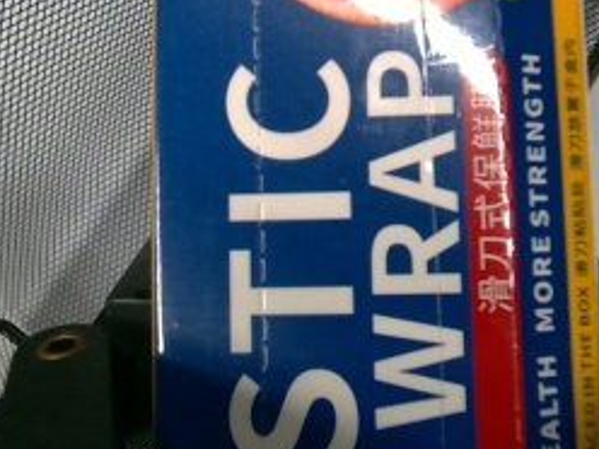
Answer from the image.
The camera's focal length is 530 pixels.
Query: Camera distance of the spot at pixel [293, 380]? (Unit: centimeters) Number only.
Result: 7.0
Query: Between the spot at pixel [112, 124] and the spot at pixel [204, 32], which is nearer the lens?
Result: spot at pixel [204, 32]
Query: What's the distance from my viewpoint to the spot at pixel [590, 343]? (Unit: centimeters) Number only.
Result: 6.8
